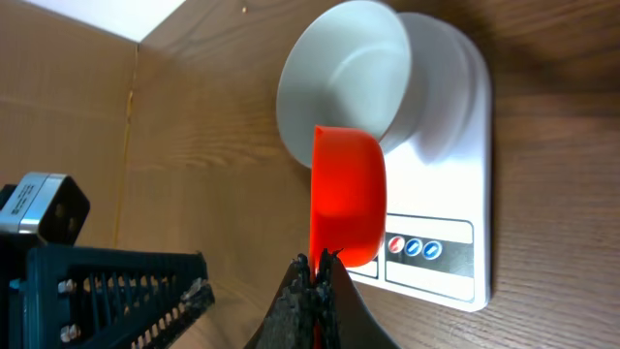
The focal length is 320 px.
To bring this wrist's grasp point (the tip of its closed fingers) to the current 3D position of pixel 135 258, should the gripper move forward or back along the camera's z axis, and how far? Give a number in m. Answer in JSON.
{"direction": "forward", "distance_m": 0.065}

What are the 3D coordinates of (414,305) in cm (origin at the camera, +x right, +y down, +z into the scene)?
(8.5, 10.5, 24.8)

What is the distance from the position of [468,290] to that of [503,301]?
0.078ft

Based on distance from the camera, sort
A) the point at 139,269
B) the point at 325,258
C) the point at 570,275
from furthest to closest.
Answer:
the point at 570,275, the point at 139,269, the point at 325,258

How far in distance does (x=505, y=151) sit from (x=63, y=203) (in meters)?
0.29

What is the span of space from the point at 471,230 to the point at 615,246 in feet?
0.23

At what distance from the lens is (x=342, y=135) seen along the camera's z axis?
0.12 m

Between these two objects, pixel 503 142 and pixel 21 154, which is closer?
pixel 503 142

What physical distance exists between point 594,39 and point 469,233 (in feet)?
0.46

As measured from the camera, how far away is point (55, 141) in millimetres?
724

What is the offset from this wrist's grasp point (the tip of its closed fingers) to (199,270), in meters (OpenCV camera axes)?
(-0.059, 0.019, 0.077)

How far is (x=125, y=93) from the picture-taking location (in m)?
0.83

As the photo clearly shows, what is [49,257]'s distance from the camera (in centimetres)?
14.3

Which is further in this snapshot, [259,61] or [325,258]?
[259,61]

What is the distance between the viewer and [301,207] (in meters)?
0.35

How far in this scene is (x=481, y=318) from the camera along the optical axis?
8.45 inches

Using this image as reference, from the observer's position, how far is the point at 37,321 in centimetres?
12.9

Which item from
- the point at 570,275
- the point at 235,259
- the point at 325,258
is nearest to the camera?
the point at 325,258

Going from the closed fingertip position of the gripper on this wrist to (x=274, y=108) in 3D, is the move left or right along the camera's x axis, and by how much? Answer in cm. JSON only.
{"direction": "left", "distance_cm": 4.1}

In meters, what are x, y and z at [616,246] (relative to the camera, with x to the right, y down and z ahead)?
(0.172, 0.041, 0.173)

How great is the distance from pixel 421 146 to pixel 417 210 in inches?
1.90

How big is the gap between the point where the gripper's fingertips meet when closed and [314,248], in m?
0.02

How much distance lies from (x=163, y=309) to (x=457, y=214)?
0.19 metres

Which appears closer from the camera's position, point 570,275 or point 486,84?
point 570,275

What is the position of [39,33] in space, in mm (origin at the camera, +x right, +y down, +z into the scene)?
(-605, -315, 703)

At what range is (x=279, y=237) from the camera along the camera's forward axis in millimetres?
368

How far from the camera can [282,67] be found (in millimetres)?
397
